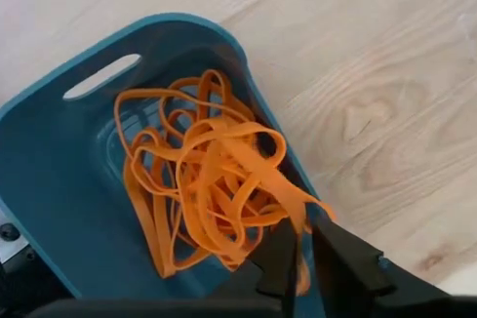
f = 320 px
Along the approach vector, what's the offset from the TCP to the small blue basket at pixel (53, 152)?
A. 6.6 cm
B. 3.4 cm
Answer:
B
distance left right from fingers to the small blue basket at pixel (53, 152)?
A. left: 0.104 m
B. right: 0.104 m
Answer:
A
